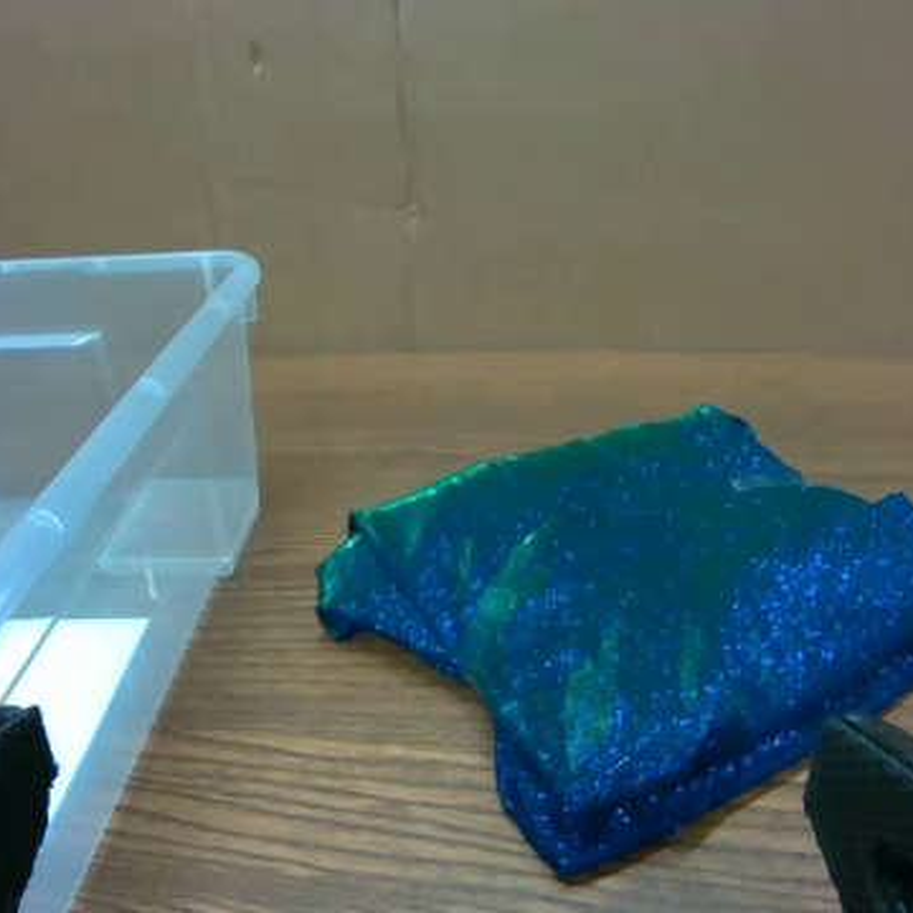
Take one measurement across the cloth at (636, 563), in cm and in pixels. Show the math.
Physical size: about 16.6 cm
Opposite edges: (569, 443), (760, 781)
Size in pixels = sqrt((760 - 569)^2 + (781 - 443)^2) = 388 px
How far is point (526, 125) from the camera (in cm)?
56.1
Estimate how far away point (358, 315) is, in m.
0.640
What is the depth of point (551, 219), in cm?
58.8
